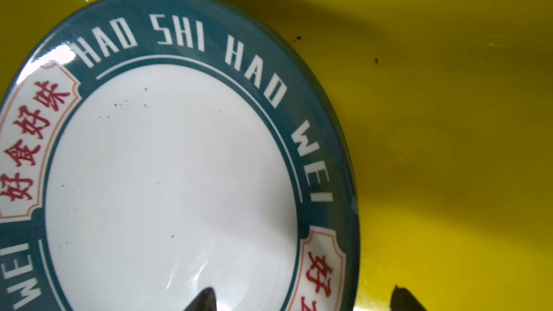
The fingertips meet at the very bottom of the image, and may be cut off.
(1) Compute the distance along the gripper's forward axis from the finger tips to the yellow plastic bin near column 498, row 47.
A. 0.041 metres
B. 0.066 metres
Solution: B
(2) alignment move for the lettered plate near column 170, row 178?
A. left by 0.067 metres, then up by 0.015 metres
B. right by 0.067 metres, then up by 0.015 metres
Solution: A
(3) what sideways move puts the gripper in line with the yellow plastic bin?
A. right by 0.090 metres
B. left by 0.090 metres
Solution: A
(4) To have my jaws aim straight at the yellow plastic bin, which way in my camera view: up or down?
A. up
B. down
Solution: A
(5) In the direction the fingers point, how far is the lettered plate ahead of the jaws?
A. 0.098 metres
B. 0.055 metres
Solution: B
